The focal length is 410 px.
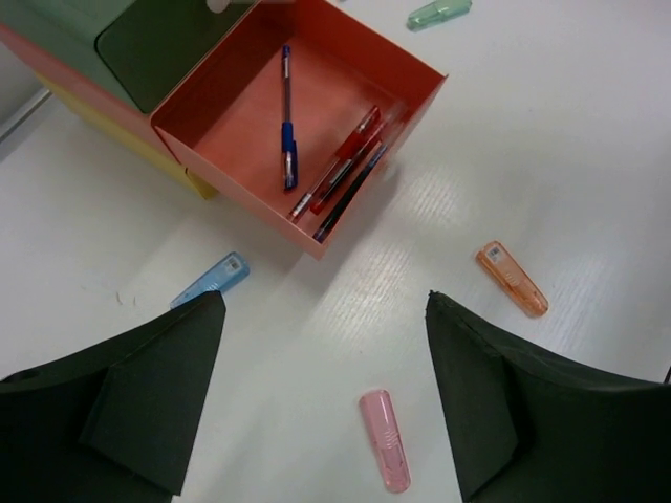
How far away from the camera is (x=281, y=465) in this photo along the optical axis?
0.360 metres

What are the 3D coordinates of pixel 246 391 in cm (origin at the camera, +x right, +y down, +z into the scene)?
(-8.6, 12.9, 37.9)

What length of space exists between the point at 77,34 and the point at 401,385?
0.356 meters

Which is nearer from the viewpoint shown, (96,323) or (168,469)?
(168,469)

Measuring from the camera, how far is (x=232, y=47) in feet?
1.097

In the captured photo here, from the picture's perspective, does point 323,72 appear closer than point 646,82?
Yes

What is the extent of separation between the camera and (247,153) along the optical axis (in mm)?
373

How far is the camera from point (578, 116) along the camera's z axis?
46.8cm

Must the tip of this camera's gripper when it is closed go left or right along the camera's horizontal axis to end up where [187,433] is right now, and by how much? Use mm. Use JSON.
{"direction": "left", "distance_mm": 37}

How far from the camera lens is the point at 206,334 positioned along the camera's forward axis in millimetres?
132

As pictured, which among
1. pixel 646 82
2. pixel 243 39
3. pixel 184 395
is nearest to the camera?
pixel 184 395

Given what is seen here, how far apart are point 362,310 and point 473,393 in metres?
0.306

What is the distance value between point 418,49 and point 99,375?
0.520 m

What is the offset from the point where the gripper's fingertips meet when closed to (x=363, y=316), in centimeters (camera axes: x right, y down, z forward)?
(3.0, 4.5, 25.1)

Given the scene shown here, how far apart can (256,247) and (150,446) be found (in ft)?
1.095

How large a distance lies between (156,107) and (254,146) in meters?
0.095

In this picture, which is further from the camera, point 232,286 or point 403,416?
point 232,286

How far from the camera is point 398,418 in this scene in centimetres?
37.2

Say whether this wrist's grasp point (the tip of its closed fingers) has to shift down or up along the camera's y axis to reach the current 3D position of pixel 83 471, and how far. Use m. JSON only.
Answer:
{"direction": "down", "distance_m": 0.020}

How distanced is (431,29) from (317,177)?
0.283 meters

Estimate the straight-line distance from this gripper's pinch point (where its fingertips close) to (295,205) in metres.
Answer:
0.225

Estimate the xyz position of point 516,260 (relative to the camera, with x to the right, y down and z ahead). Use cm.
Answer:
(18.0, 0.9, 41.7)

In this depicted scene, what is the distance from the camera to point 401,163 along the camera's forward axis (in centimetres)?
45.0

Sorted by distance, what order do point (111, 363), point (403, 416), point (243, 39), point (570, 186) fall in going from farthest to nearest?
point (570, 186)
point (403, 416)
point (243, 39)
point (111, 363)

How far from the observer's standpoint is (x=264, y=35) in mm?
374

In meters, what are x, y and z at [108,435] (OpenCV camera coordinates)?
(-0.044, 0.035, 0.077)

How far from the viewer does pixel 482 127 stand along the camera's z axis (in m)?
0.464
